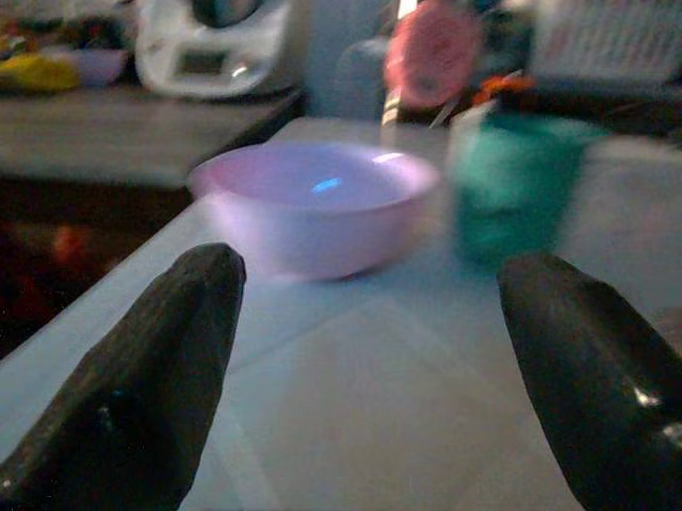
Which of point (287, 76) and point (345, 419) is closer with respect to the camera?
point (345, 419)

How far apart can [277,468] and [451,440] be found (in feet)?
0.215

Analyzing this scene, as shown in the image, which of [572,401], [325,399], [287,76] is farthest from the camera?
[287,76]

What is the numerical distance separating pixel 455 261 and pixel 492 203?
5.3 centimetres

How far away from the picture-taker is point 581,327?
6.8cm

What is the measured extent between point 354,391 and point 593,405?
0.129 m

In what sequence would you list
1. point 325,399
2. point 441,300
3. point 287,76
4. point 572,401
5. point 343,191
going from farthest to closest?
point 287,76, point 343,191, point 441,300, point 325,399, point 572,401

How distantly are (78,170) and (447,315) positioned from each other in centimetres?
44.2

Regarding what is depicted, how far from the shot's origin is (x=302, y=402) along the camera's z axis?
17.6 centimetres

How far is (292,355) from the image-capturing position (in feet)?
0.668

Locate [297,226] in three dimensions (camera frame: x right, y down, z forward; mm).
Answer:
(-21, -11, 223)

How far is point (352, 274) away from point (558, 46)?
0.615 metres

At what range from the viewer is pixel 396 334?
8.66 inches

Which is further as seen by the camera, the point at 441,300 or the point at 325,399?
the point at 441,300

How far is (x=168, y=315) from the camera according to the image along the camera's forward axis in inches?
2.65

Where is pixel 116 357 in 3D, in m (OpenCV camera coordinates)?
(-0.031, 0.015, 0.060)

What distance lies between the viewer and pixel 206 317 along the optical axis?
0.247ft

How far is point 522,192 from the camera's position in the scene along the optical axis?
0.244m

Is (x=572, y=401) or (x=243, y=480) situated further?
(x=243, y=480)

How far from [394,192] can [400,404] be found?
0.529 feet

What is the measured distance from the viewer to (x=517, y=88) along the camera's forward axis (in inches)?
24.20

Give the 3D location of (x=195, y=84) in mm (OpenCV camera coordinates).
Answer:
(-268, -306, 813)

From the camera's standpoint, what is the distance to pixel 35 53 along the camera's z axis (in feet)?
3.136
